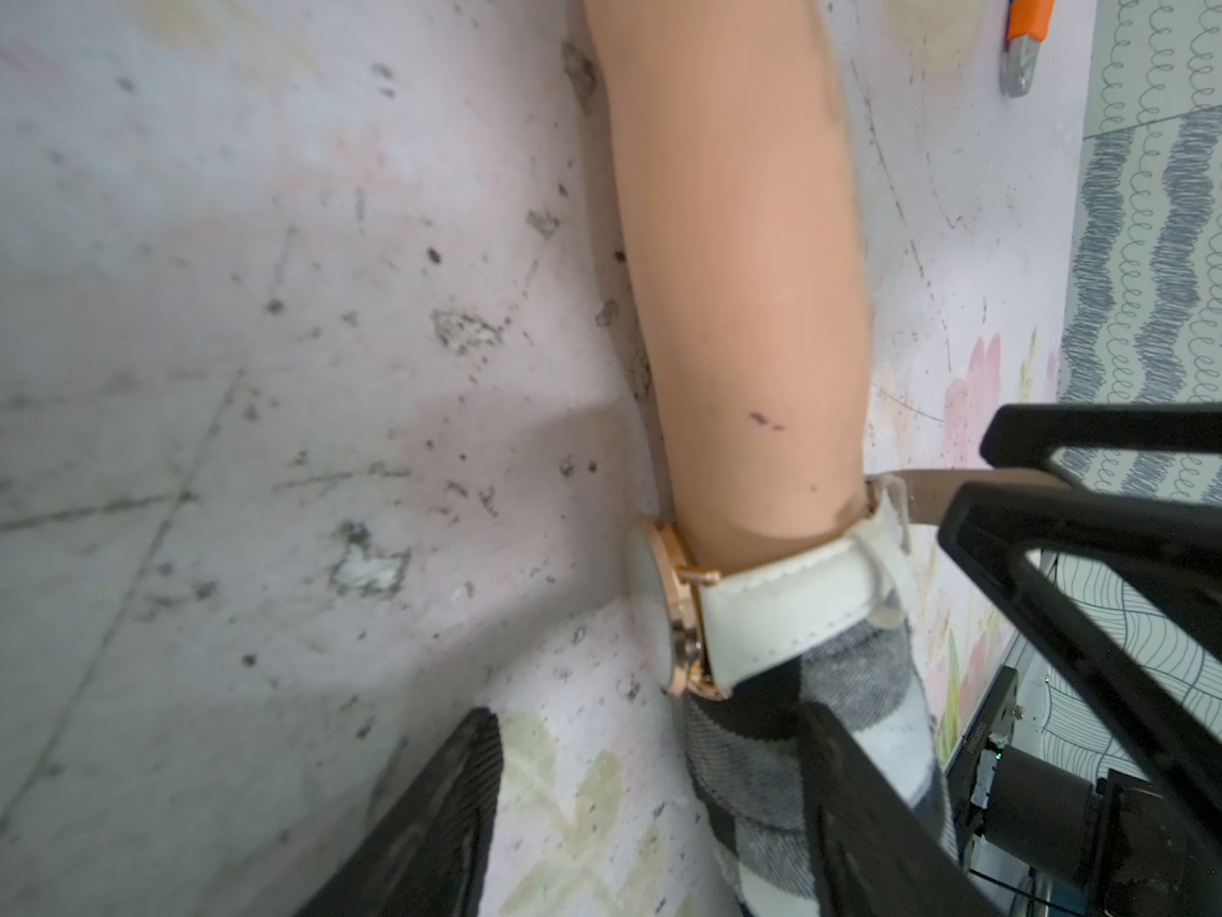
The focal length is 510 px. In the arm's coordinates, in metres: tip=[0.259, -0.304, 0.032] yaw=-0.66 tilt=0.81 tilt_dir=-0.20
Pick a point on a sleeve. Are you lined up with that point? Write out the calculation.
Sleeve: pixel (751, 762)
Where the gripper would land if lowered straight down: (581, 688)
Offset right in the picture ≈ 0.018 m
Offset up in the picture ≈ -0.008 m
Picture right, in the arm's axes = (cos(yaw), sin(yaw)) = (cos(-0.66), sin(-0.66)) = (0.790, -0.613)
Picture up, in the arm's axes = (-sin(yaw), cos(yaw)) = (0.613, 0.790)
Move = offset right · picture right + offset up · picture up = 0.018 · (0.790, -0.613) + (-0.008) · (0.613, 0.790) = (0.009, -0.017) m
New position = tip + move = (0.259, -0.304) + (0.009, -0.017) = (0.268, -0.321) m
Length of the move = √(0.009² + (-0.017)²) = 0.019 m
Lined up (within 0.02 m)? 0.019 < 0.02, so yes
